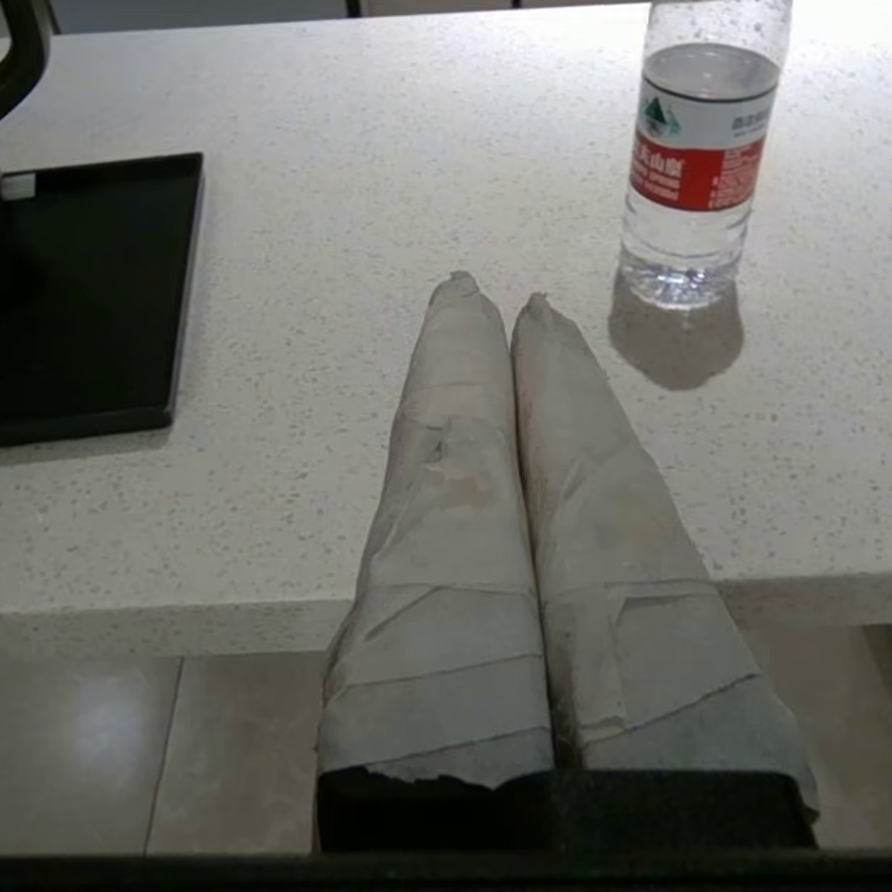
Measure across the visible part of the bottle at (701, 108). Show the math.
True span ≈ 5.8 cm
Endpoints: (637, 101), (770, 117)
Apparent span = √((770 - 637)² + (117 - 101)²) = 134 px
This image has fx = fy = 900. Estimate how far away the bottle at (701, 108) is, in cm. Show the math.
Distance = focal length × true span / apparent span = 900 × 5.8 / 134 = 39.0 cm
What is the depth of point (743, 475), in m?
0.383
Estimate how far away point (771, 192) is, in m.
0.532
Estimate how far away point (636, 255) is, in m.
0.456
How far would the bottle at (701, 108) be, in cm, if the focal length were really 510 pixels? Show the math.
Distance = focal length × true span / apparent span = 510 × 5.8 / 134 = 22.1 cm
